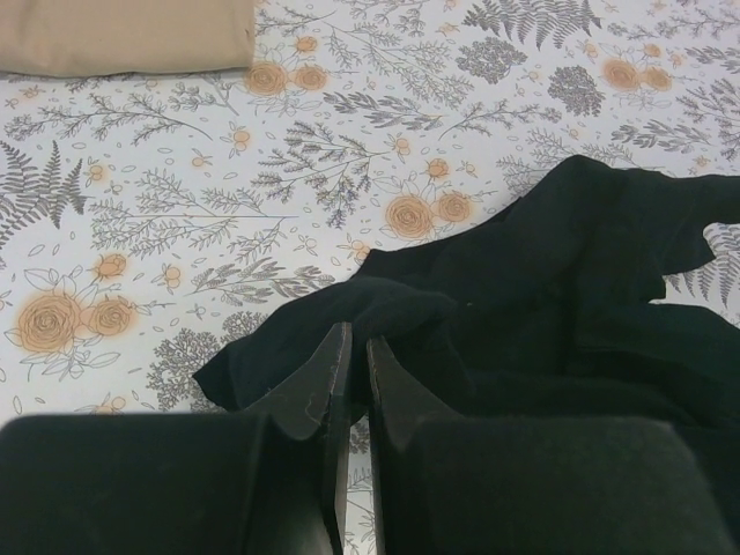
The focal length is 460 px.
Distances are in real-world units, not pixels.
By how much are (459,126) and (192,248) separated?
0.26 metres

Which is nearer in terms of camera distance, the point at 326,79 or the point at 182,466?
the point at 182,466

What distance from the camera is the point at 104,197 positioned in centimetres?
35.0

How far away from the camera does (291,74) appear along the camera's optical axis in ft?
1.34

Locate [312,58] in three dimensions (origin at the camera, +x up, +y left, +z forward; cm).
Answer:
(20.6, 4.4, 41.7)

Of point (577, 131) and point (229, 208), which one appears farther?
point (577, 131)

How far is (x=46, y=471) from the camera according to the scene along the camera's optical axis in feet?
0.10

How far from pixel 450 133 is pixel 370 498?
0.31m

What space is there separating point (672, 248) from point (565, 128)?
146mm

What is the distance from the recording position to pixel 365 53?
426 millimetres

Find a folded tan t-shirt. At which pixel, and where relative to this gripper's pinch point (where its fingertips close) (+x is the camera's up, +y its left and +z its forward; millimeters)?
(117, 35), offset (224, 203, 226)

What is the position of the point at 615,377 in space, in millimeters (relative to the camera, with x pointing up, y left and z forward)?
(-69, -183, 323)

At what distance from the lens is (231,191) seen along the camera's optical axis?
36.4 cm

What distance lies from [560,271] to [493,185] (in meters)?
0.10

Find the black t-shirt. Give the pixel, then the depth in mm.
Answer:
(554, 288), 340 mm

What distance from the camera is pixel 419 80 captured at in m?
0.42

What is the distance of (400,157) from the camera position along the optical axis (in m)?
0.39

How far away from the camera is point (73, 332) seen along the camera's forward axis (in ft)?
1.03

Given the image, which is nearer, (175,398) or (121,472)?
(121,472)
